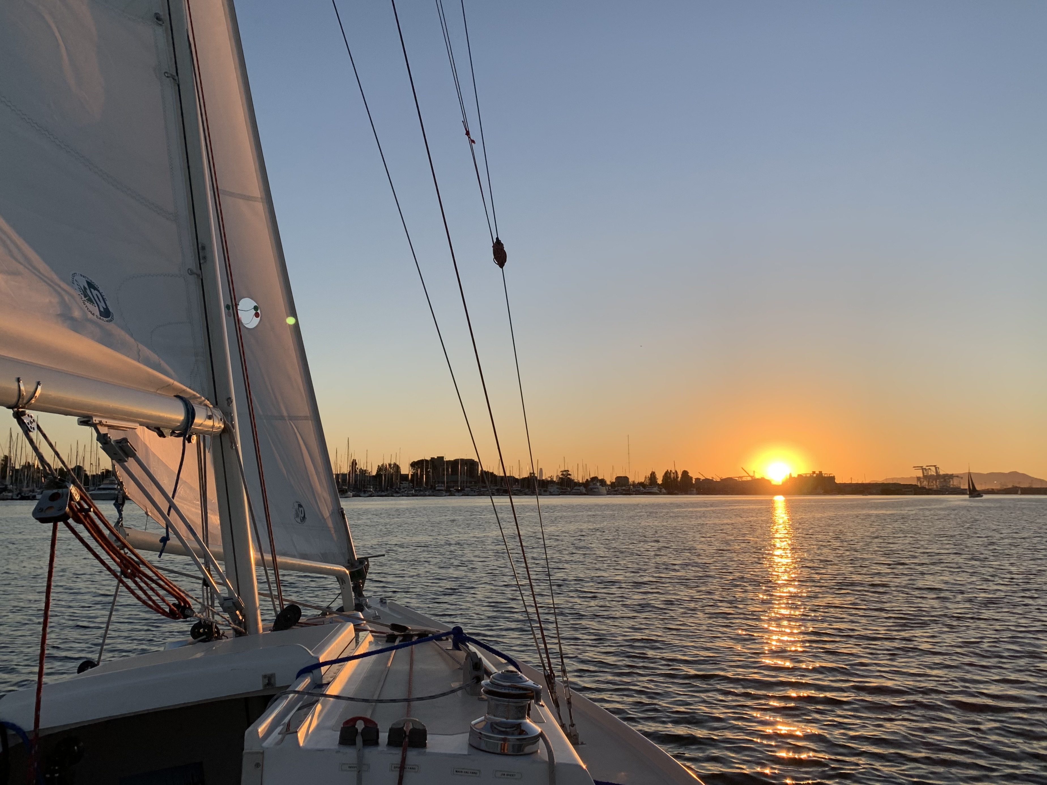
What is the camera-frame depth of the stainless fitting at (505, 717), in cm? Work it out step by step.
Edge pixels: (506, 670), (506, 754)
Real size parallel to the image plane: about 14.8 cm
Apparent size = 754 - 670 = 84 px
Focal length: about 790 px
Distance from the camera = focal length * real size / apparent size = 790 * 14.8 / 84 = 139.2 cm
